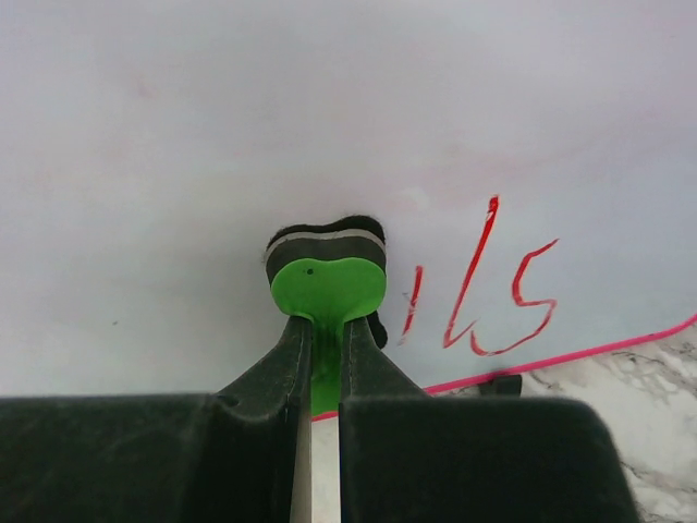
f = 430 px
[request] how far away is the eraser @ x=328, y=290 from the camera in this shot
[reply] 12.8 cm
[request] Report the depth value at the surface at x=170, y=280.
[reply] 15.4 cm
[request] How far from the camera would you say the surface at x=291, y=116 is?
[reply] 12.1 cm
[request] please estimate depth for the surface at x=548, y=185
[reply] 15.1 cm
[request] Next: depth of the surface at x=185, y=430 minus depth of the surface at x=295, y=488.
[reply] -3.0 cm
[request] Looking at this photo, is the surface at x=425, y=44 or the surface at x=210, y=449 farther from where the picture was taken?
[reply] the surface at x=425, y=44
